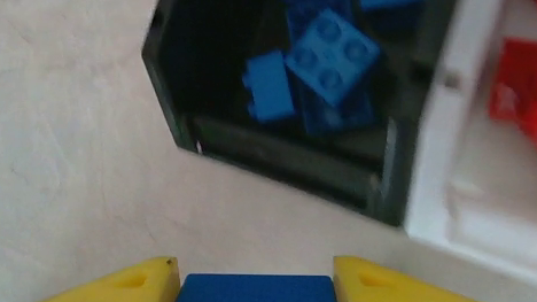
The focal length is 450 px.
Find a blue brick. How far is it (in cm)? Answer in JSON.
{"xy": [332, 57], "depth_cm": 19.5}
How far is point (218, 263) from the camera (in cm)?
25.4
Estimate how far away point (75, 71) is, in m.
0.328
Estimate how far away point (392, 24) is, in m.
0.215
